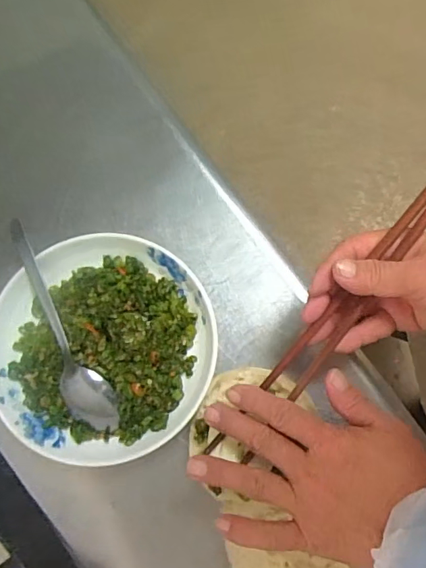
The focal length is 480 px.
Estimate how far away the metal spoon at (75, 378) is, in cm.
38.7
